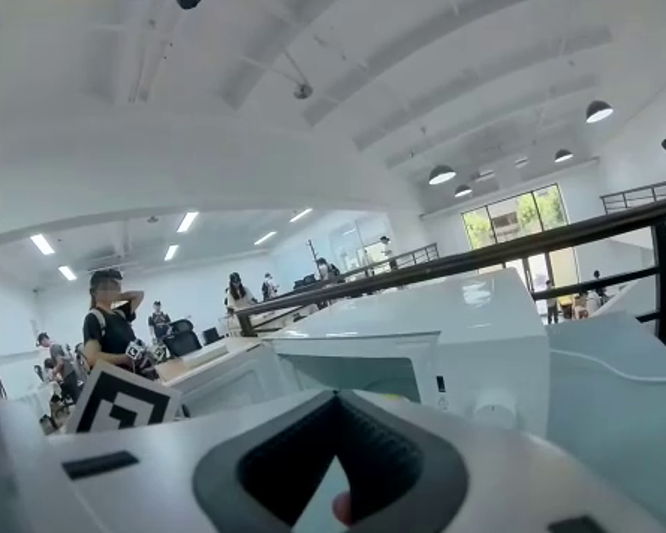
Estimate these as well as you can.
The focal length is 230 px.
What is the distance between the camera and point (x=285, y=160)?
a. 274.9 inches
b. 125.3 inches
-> b. 125.3 inches
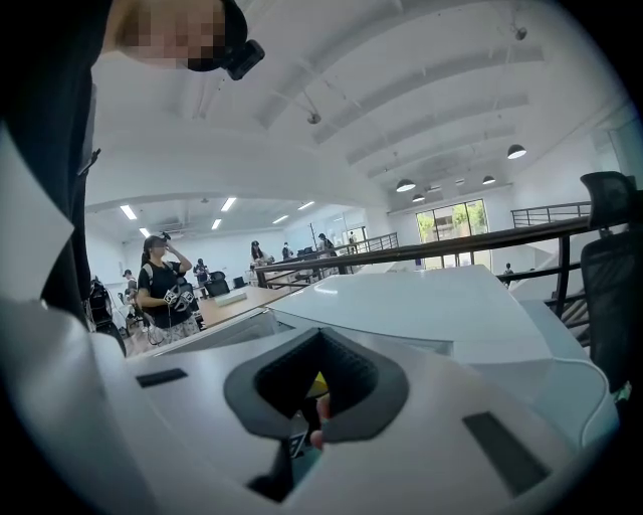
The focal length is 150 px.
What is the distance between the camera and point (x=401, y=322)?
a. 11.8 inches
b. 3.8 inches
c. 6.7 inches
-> c. 6.7 inches
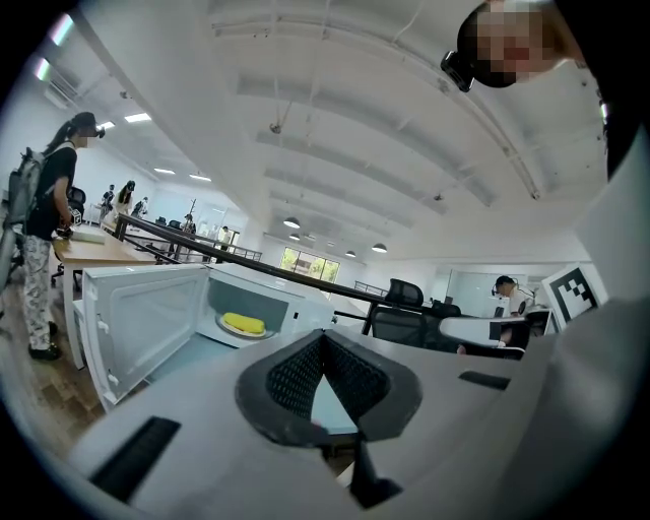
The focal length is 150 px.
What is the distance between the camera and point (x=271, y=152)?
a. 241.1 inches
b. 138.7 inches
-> b. 138.7 inches
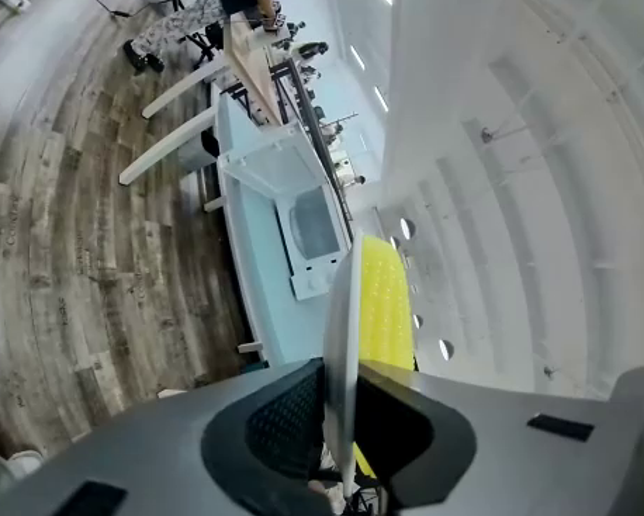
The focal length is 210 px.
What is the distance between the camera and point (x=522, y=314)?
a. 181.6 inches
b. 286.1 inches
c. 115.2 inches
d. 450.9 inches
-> c. 115.2 inches
